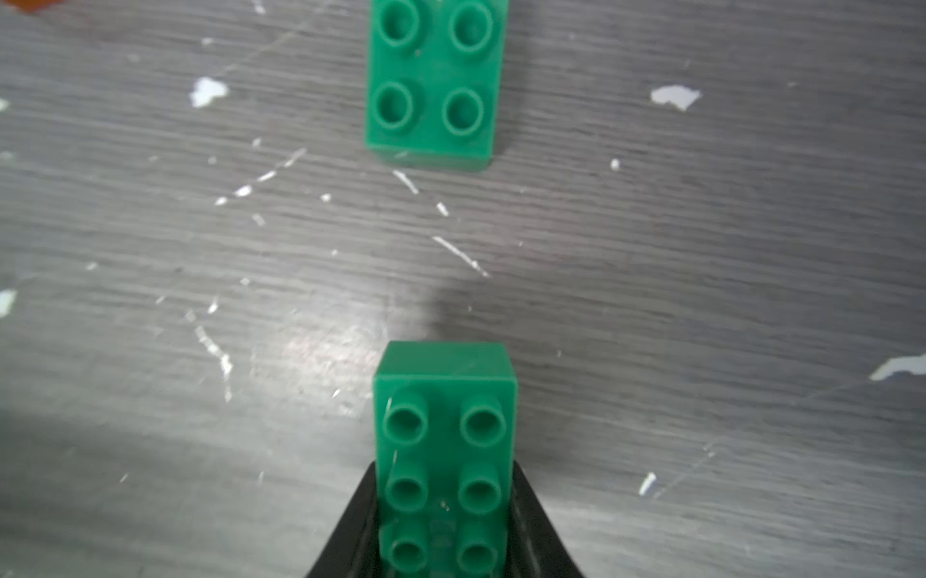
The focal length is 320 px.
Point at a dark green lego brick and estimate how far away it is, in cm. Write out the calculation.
Position in the image: (422, 545)
Opposite edges: (376, 459), (512, 459)
Apparent size = 512 - 376 = 136 px
Real size ~ 3.0 cm
Depth = focal length * real size / apparent size = 320 * 3.0 / 136 = 7.1 cm
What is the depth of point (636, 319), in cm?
9.8
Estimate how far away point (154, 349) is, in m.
0.113
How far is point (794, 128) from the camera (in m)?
0.086
